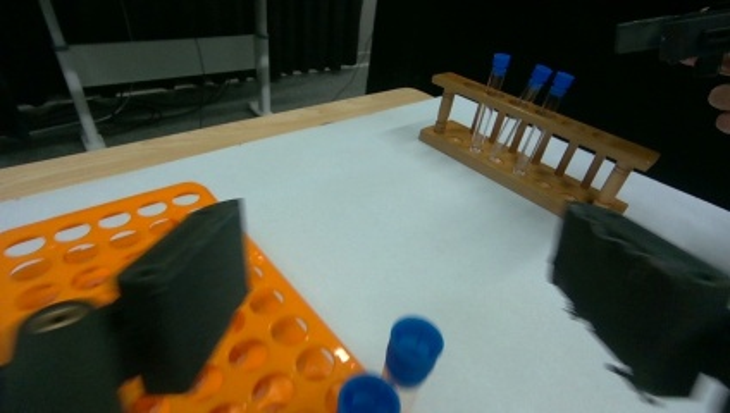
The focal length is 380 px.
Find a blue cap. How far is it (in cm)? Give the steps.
Location: (417, 339)
Edges: (389, 340), (434, 363)
Apparent size = √((434 - 389)² + (363 - 340)²) = 51 px
Actual size ≈ 1.4 cm
Depth = focal length × actual size / apparent size = 380 × 1.4 / 51 = 10.4 cm
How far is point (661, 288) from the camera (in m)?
0.06
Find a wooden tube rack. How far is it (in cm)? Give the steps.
Location: (551, 188)
Edges: (438, 117), (620, 188)
Apparent size = √((620 - 438)² + (188 - 117)²) = 195 px
Actual size ≈ 21.5 cm
Depth = focal length × actual size / apparent size = 380 × 21.5 / 195 = 41.9 cm
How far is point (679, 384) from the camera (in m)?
0.06
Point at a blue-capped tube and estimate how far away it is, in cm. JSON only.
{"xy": [500, 61], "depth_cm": 39.1}
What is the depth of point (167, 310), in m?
0.06
